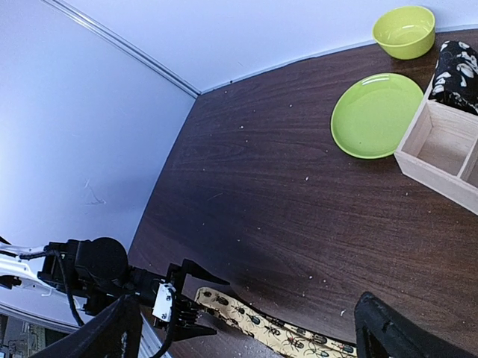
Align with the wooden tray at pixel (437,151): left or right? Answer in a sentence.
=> Relative to my fingers, the wooden tray at pixel (437,151) is on my right.
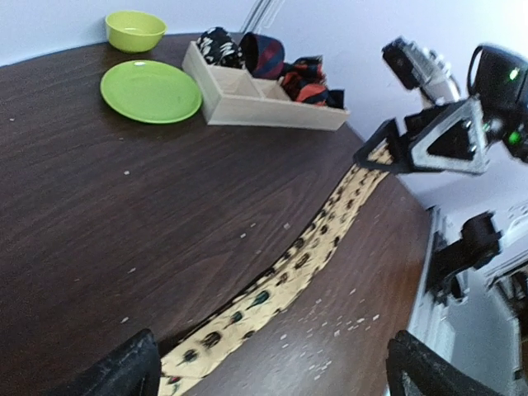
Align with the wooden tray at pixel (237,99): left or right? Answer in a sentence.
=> Relative to my fingers, the wooden tray at pixel (237,99) is on my left.
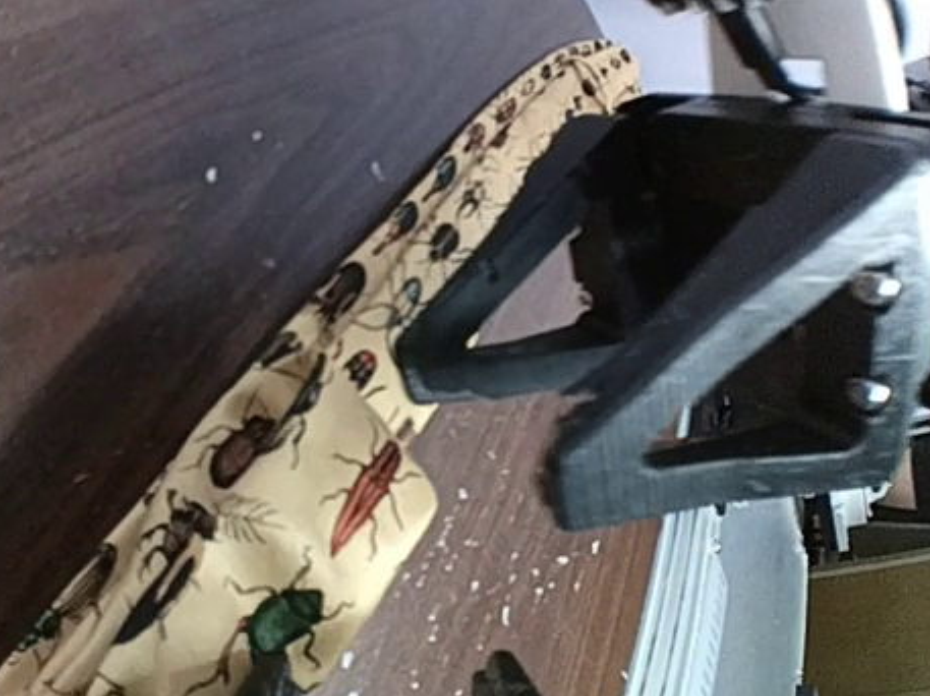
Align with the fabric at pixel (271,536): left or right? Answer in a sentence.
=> Relative to my fingers, the fabric at pixel (271,536) is on my left.
